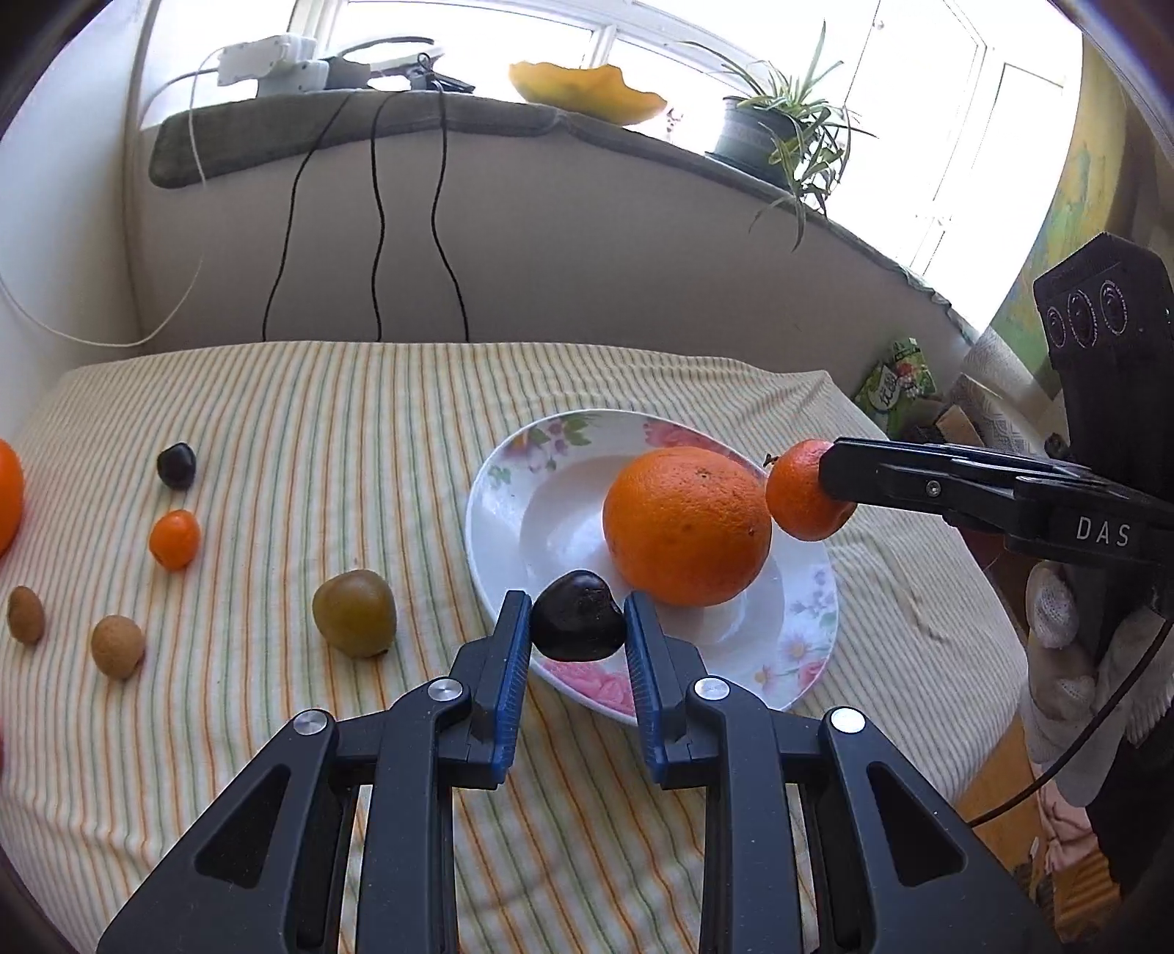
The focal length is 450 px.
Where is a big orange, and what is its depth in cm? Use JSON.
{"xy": [687, 521], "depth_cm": 16.4}
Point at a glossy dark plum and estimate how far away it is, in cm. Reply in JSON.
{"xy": [577, 621], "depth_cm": 11.1}
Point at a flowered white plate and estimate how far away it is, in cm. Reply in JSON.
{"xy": [536, 498], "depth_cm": 20.8}
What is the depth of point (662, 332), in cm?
56.0
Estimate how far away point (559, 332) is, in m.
0.52
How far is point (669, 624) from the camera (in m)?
0.19
